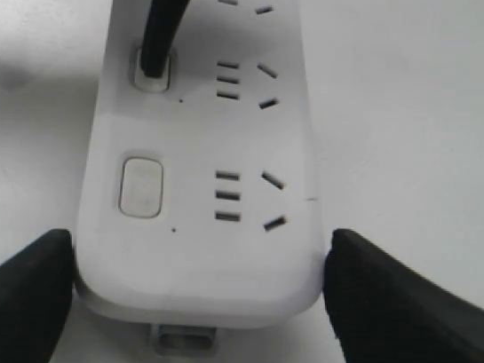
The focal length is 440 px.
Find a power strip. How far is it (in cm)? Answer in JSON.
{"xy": [201, 234], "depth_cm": 11.9}
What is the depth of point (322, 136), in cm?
18.9
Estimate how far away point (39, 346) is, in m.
0.10
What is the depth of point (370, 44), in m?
0.22
